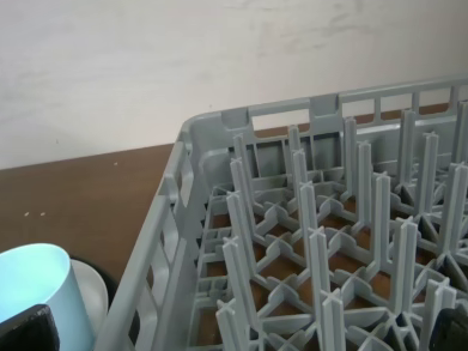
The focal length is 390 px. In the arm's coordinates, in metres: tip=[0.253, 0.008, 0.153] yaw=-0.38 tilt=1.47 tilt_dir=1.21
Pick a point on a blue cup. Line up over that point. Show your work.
Blue cup: at (10, 300)
Going straight down, the gripper lands: below the image
Error right in the image ~ -0.187 m
Error up in the image ~ 0.133 m
Image right, in the arm's axes = (cos(yaw), sin(yaw)) = (cos(-0.38), sin(-0.38)) = (0.929, -0.371)
Image up, in the arm's axes = (-sin(yaw), cos(yaw)) = (0.371, 0.929)
Move = error right * image right + error up * image up = -0.187 * (0.929, -0.371) + 0.133 * (0.371, 0.929) = (-0.124, 0.193) m
Goal = tip + move = (0.253, 0.008) + (-0.124, 0.193) = (0.129, 0.201) m
Distance to move = sqrt((-0.124)**2 + 0.193**2) = 0.229 m
Lined up before moving (within 0.02 m)? 0.229 >= 0.02, so no
